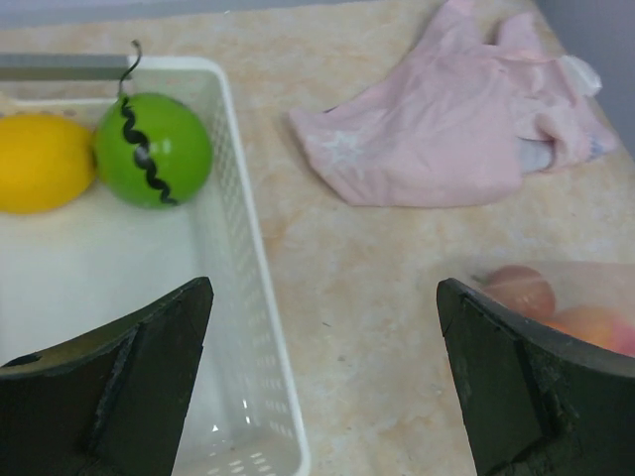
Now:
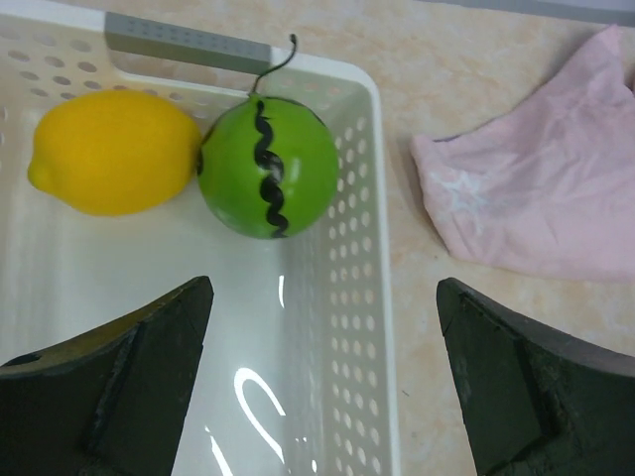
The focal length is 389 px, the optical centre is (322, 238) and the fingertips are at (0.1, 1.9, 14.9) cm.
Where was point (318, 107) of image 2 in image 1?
[189, 99]
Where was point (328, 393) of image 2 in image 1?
[256, 339]
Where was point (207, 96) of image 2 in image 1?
[95, 107]
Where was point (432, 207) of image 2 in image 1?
[316, 165]
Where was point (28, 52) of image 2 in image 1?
out of view
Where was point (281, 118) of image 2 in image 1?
[141, 105]
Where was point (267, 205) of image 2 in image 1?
[146, 174]
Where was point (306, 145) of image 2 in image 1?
[169, 124]
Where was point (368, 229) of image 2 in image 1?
[236, 180]
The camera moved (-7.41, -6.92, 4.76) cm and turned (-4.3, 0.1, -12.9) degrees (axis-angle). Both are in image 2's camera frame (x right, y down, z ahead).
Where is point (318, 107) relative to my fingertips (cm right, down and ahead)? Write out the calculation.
Same point in image 1: (189, 99)
Lens distortion: small
Corrected for the turn = (189, 99) rotated by (4.3, -0.1, 12.9) degrees = (223, 38)
Disparity in x = 223 - 318 = -95 px
Pixels from centre = 223 - 322 = -99 px
Depth = (focal length * move right - pixels from centre * move ahead) / disparity = (389 * (-7.41) - (-99) * 4.76) / (-95) = (-2882.49 - (-471.24)) / (-95) = -2411.25 / (-95) = 25.4 cm
Right of the camera = (x - centre x) * depth / focal length = (318 - 322) * 25.4 / 389 = -0.3 cm
Down from the camera = (y - centre y) * depth / focal length = (107 - 238) * 25.4 / 389 = -8.6 cm
Offset = (right, down, depth) - fingertips = (-0.3, -8.6, 25.4) - (0.1, 1.9, 14.9) = (-0.4, -10.5, 10.5) cm
Would the fingertips close on that exact spot? no
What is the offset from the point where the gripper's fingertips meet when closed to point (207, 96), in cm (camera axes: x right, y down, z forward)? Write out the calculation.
Same point in image 1: (95, 107)
Lens distortion: small
Corrected for the turn = (95, 107) rotated by (4.3, -0.1, 12.9) degrees = (126, 24)
Disparity in x = 126 - 207 = -81 px
Pixels from centre = 126 - 322 = -196 px
Depth = (focal length * move right - pixels from centre * move ahead) / disparity = (389 * (-7.41) - (-196) * 4.76) / (-81) = (-2882.49 - (-932.96)) / (-81) = -1949.53 / (-81) = 24.1 cm
Right of the camera = (x - centre x) * depth / focal length = (207 - 322) * 24.1 / 389 = -7.1 cm
Down from the camera = (y - centre y) * depth / focal length = (96 - 238) * 24.1 / 389 = -8.8 cm
Offset = (right, down, depth) - fingertips = (-7.1, -8.8, 24.1) - (0.1, 1.9, 14.9) = (-7.2, -10.7, 9.2) cm
Would the fingertips close on that exact spot? no
